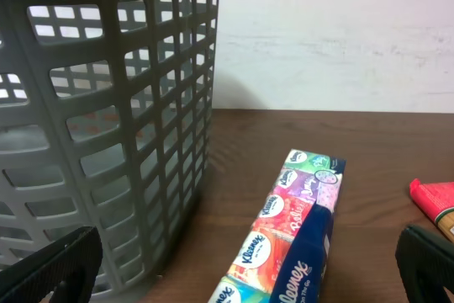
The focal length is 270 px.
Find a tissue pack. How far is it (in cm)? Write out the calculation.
Position in the image: (276, 270)
Endpoints: (255, 219), (326, 258)
Apparent span = sqrt((326 - 255)^2 + (258 - 219)^2) = 81 px
Actual span: about 7.0 cm
Distance from the camera = focal length * actual span / apparent span = 270 * 7.0 / 81 = 23.3 cm
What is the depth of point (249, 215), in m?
0.342
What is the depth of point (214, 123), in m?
0.566
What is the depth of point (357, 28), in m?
0.543
